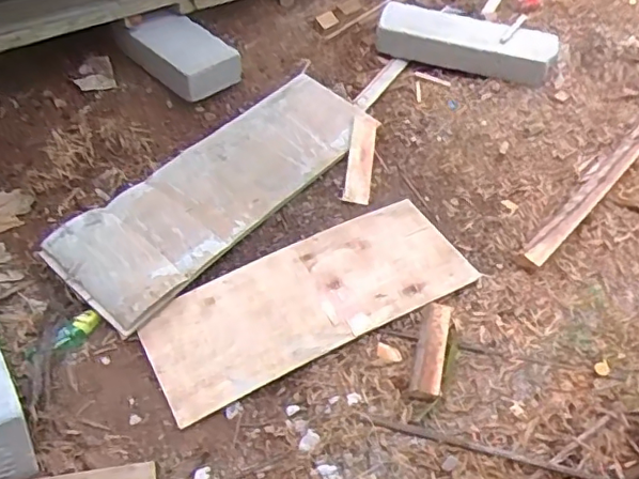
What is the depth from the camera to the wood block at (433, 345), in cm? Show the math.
Opposite edges: (439, 303), (423, 399)
Real size across the line of sight ≈ 20.2 cm
Size in pixels = √((439 - 423)² + (399 - 303)²) = 97 px
Focal length ≈ 610 px
Depth = focal length · real size / size in pixels = 610 · 20.2 / 97 = 127.0 cm
